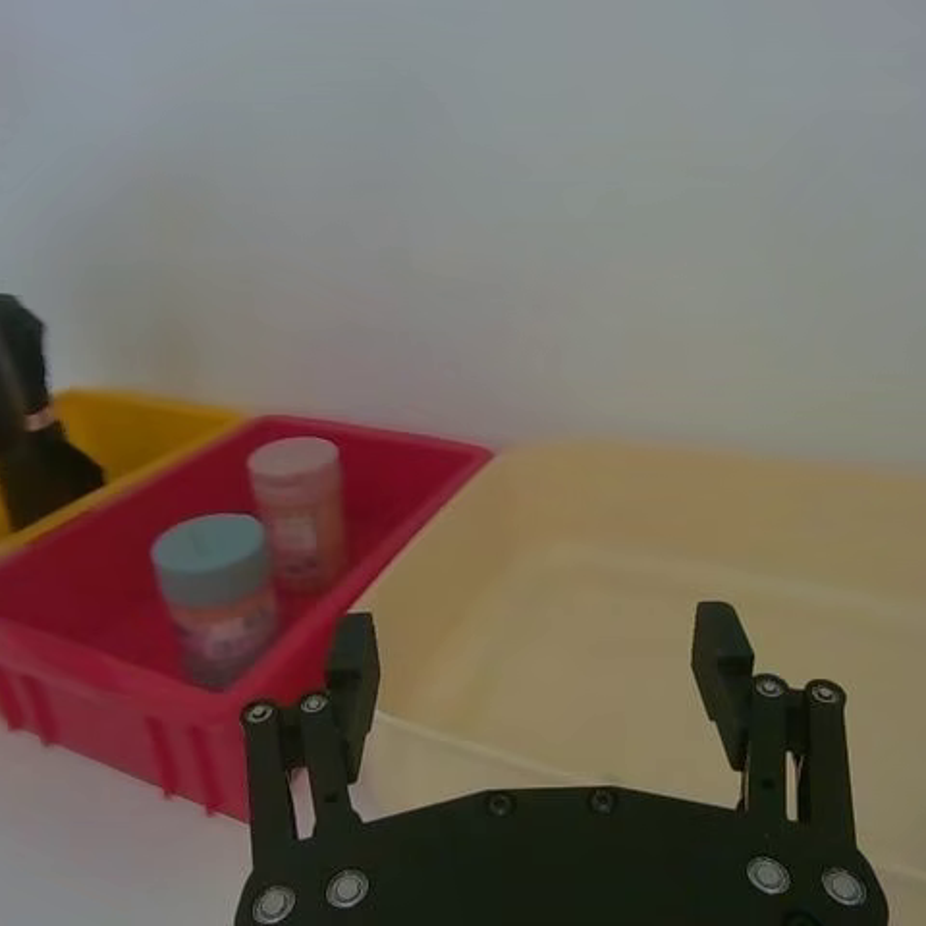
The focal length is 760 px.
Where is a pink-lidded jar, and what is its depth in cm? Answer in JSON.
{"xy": [298, 481], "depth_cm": 41.4}
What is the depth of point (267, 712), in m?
0.141
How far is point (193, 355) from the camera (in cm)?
55.1
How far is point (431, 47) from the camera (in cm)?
40.6
